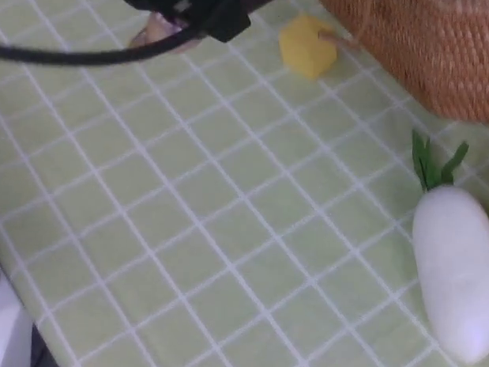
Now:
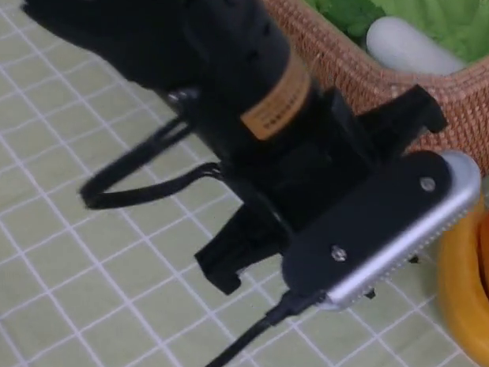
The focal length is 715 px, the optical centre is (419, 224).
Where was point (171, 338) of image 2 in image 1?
[240, 260]
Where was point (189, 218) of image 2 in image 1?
[254, 140]
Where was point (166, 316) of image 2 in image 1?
[233, 239]
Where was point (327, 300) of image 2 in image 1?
moved
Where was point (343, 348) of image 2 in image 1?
[403, 276]
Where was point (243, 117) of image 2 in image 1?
moved
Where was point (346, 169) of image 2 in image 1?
moved
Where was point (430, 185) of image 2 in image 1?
moved
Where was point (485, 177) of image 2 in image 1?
out of view
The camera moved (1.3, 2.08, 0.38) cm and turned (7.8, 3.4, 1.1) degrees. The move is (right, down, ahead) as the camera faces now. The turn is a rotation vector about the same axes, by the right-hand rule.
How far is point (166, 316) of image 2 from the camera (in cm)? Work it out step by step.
Match in image 1: (233, 239)
Lens distortion: small
Without the rotation = (233, 239) rotated by (-7.8, -3.4, -1.1) degrees = (185, 343)
Shift in y = 343 - 316 = 27 px
Pixels from centre = 343 - 224 = 119 px
Depth = (focal length · move down - pixels from centre · move ahead) / shift = (715 · 2.08 - 119 · 0.38) / 27 = (1487.2 - 45.22) / 27 = 1441.98 / 27 = 53.4 cm
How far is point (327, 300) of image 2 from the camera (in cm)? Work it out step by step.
Match in image 1: it moved, so can't triangulate
Depth ≈ 29.7 cm
